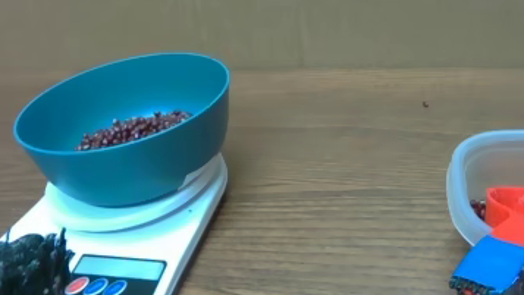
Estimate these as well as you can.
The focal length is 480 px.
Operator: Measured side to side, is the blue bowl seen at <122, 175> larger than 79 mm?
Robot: Yes
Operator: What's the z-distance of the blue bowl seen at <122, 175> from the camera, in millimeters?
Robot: 323 mm
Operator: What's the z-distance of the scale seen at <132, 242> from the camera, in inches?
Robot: 13.4 in
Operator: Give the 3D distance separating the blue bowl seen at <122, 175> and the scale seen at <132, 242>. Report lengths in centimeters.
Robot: 5.4 cm
